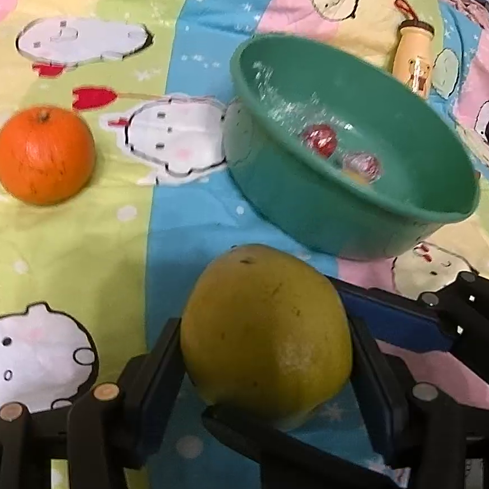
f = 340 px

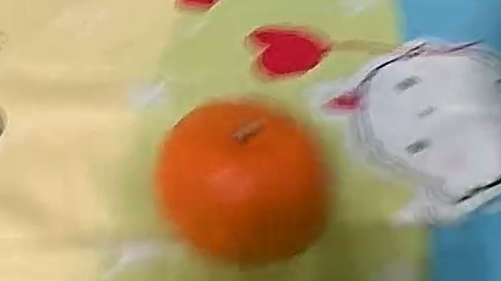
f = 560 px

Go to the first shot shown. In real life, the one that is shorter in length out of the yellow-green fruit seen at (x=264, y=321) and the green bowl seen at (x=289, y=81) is the yellow-green fruit.
